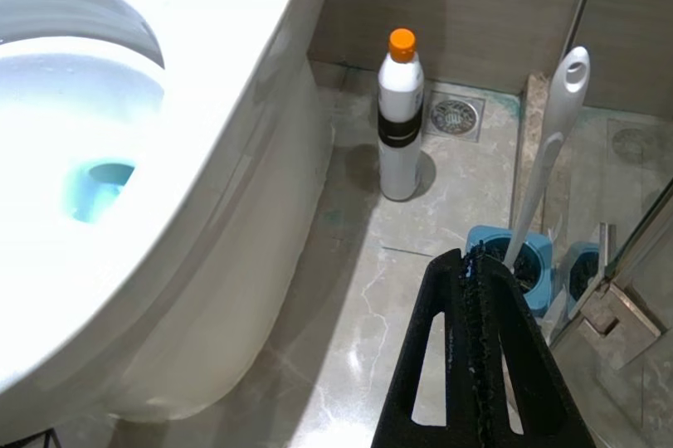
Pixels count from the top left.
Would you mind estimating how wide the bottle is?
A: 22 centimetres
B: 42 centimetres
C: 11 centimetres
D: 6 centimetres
D

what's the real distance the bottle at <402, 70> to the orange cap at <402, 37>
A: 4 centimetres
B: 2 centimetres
A

